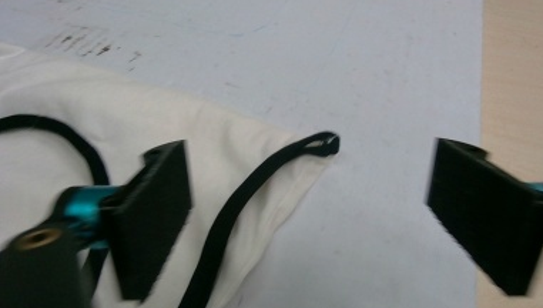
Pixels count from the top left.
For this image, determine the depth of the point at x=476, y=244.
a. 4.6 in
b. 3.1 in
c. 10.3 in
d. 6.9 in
b
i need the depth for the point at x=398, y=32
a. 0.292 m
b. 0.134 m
a
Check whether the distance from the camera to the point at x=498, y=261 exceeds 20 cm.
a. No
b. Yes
a
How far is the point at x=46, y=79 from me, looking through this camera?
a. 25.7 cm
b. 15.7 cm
a
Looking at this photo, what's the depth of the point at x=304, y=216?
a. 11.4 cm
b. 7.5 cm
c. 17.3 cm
c
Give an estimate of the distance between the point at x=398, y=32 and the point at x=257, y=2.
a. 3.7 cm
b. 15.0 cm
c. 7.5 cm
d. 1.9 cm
b
